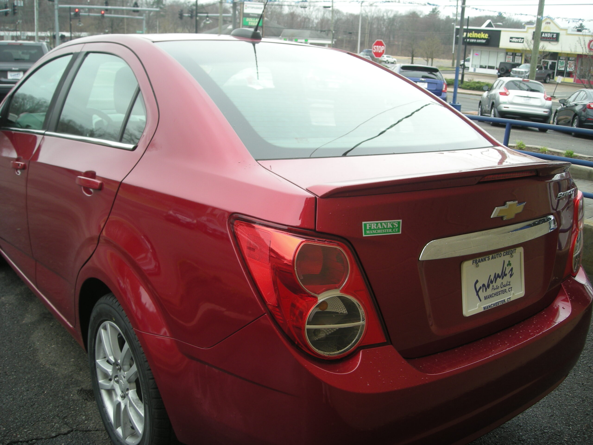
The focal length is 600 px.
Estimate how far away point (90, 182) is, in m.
1.97
